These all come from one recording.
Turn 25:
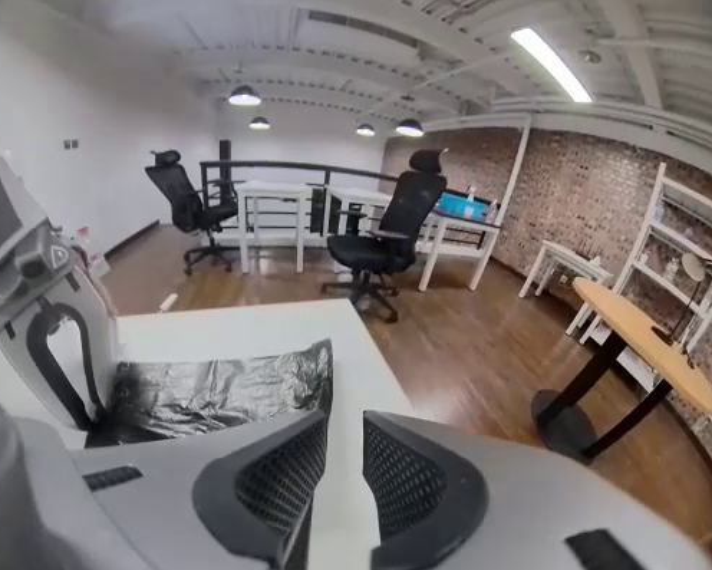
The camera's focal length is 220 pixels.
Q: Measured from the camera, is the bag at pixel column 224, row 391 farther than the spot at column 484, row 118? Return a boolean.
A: false
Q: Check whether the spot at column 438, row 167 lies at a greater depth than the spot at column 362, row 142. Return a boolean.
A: false
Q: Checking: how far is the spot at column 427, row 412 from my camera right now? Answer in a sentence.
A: From the lens, the spot at column 427, row 412 is about 0.97m away.
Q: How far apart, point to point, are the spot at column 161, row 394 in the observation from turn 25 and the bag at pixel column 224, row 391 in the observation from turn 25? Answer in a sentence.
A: The spot at column 161, row 394 in the observation from turn 25 and the bag at pixel column 224, row 391 in the observation from turn 25 are 0.06m apart.
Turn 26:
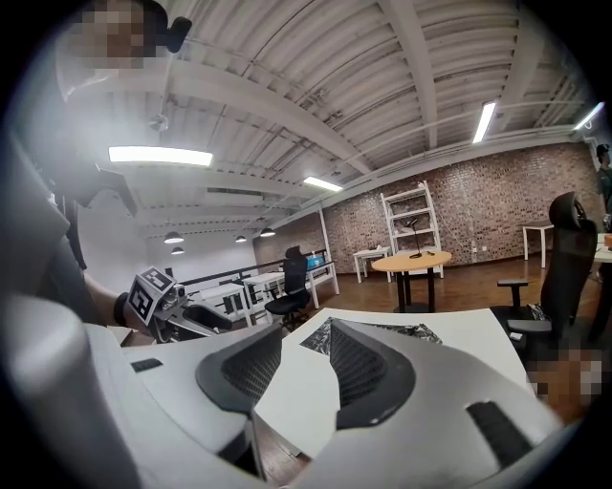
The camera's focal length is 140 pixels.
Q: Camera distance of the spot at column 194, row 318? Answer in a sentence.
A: The estimated depth of the spot at column 194, row 318 from the camera is 0.24m.
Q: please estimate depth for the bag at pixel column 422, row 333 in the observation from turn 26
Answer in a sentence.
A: In camera coordinates, the bag at pixel column 422, row 333 in the observation from turn 26 has a depth of 0.38m.
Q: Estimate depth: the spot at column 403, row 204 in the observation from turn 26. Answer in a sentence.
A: The distance from the camera to the spot at column 403, row 204 in the observation from turn 26 is 3.16m.
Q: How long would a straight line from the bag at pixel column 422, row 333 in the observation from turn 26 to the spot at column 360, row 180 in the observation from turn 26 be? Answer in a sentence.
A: Between the bag at pixel column 422, row 333 in the observation from turn 26 and the spot at column 360, row 180 in the observation from turn 26, the distance is 3.71m.
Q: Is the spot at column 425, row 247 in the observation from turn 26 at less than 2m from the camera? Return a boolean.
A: false
